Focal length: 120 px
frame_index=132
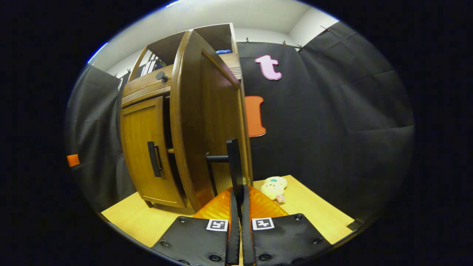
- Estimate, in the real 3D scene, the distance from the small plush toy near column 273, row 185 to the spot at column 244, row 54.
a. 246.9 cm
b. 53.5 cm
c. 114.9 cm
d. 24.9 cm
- c.
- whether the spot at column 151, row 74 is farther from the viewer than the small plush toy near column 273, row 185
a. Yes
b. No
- b.
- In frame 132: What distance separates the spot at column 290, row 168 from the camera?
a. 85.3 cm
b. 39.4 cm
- a.
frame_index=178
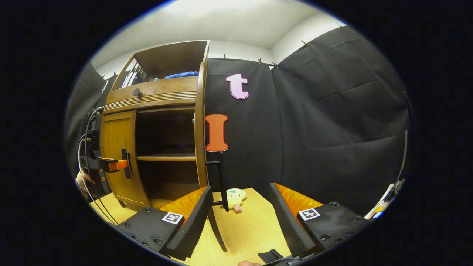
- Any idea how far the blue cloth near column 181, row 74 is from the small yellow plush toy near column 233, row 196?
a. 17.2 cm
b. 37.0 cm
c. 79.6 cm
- c.
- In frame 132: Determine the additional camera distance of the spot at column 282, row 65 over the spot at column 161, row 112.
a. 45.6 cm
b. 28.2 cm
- a.
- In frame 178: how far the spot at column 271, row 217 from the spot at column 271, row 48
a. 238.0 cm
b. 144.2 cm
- a.
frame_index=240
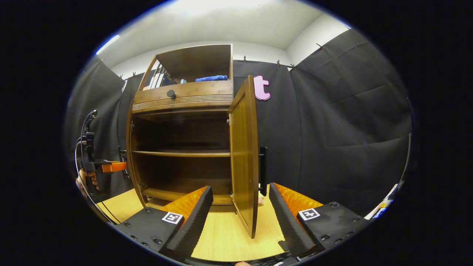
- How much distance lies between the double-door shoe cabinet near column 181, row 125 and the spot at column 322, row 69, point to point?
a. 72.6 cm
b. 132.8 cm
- b.
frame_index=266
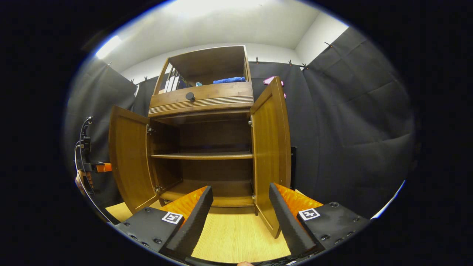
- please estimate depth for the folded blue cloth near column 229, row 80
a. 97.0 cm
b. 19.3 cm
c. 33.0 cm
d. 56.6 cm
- d.
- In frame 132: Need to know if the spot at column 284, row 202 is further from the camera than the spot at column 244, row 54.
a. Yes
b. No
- b.
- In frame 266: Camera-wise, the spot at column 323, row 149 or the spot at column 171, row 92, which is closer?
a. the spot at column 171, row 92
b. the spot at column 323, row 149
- a.
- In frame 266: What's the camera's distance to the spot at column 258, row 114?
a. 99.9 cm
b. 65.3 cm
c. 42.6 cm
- c.
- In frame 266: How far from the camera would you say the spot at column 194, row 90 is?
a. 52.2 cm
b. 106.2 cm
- a.
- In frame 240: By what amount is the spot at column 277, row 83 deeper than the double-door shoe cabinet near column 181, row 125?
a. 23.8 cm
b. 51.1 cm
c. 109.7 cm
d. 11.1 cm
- a.
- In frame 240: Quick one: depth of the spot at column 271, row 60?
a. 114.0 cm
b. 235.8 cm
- a.
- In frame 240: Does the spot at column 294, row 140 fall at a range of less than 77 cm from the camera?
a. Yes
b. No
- b.
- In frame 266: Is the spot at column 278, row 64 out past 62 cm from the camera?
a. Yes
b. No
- a.
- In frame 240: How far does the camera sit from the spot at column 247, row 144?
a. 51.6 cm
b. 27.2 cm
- b.
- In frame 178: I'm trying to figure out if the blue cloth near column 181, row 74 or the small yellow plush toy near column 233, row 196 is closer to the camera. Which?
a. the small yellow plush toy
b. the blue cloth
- b.
